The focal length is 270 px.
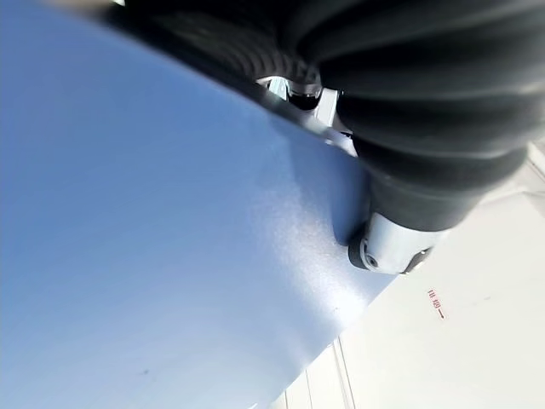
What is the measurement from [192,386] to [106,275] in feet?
0.294

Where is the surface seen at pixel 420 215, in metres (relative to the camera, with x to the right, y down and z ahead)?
(0.043, -0.001, 0.081)

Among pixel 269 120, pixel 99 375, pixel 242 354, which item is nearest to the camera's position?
pixel 269 120

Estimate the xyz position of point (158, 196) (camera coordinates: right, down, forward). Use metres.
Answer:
(-0.027, -0.005, 0.061)

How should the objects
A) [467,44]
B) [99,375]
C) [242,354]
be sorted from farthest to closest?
[242,354], [99,375], [467,44]

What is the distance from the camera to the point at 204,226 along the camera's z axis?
73 mm

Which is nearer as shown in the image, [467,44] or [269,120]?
[467,44]

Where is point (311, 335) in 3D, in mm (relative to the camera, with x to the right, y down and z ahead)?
(20, 69, 159)

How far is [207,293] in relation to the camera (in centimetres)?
8.9

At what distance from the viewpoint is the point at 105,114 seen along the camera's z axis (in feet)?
0.159

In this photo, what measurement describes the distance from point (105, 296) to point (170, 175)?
0.120 feet

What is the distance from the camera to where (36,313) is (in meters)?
0.062

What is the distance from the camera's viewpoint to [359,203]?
3.96 inches

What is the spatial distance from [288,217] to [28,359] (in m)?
0.079

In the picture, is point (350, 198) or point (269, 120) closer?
point (269, 120)

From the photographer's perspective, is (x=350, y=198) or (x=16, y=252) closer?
(x=16, y=252)

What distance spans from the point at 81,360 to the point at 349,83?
0.352ft

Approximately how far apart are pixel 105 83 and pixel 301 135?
44mm

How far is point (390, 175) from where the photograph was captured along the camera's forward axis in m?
0.074

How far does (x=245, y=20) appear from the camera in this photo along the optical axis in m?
0.062

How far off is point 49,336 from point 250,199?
0.062 metres

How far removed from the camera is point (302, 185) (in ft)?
0.268

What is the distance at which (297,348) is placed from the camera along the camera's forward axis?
160 mm
